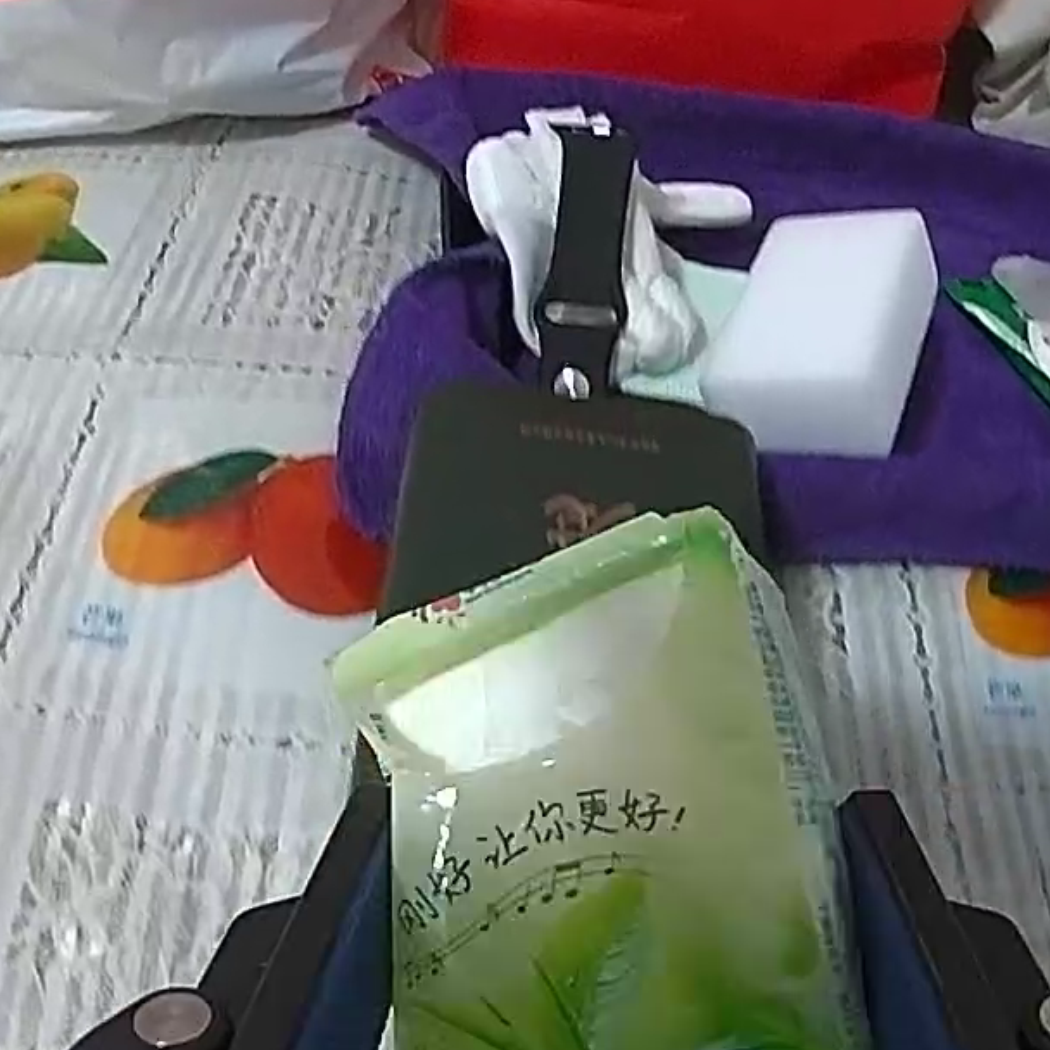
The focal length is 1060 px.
Suppose a lens blur is added that grows stronger with distance from the camera. Which of the green tissue pack or the white foam block located at x=815, y=347 would be more blurred?
the white foam block
Should a gripper that must stay clear of the white foam block located at x=815, y=347 avoid moving right from the green tissue pack, as seen by the camera?
yes
If the image were mistakenly rotated 180 degrees, which side of centre would the white foam block located at x=815, y=347 land on, left or right?
left
If the photo were read like a map with north at the top, which of the green tissue pack or the white foam block located at x=815, y=347 would be further south?
the green tissue pack
If a cord tied at the lens exactly reached the white foam block located at x=815, y=347, would it be too short for the green tissue pack?
no
